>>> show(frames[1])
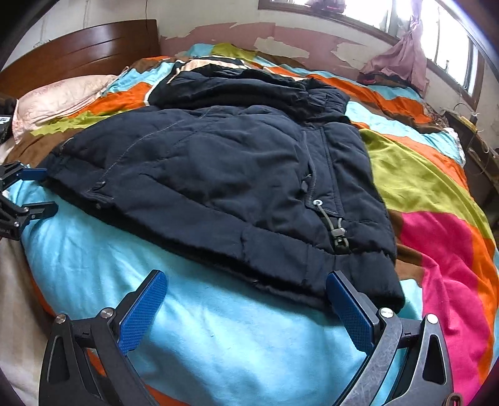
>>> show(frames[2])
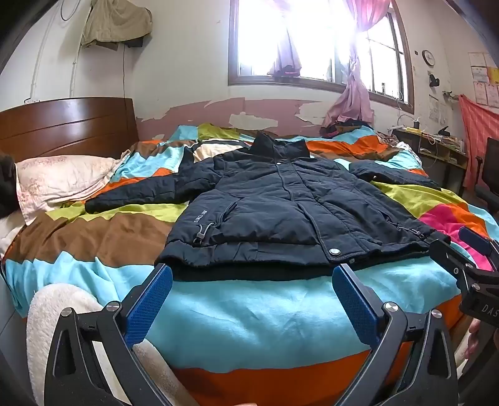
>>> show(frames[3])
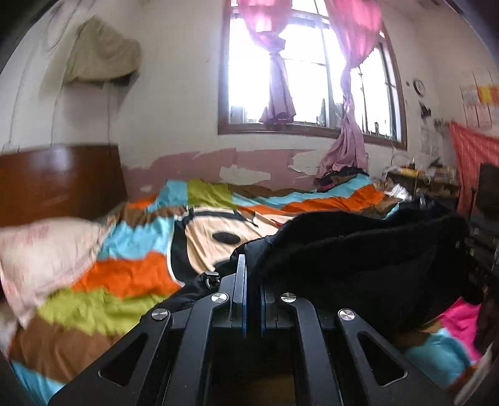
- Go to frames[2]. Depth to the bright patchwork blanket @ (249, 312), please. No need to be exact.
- Looks like 171 millimetres.
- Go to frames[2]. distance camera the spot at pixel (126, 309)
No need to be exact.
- Estimated at 61 millimetres.
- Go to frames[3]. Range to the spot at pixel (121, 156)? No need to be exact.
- Maybe 1340 millimetres.
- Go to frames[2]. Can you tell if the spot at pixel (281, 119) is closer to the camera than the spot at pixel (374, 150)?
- no
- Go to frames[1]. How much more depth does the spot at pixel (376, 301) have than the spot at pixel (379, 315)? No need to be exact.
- I'd say 42 millimetres.
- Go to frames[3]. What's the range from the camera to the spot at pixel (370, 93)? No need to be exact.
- It's roughly 1310 millimetres from the lens.
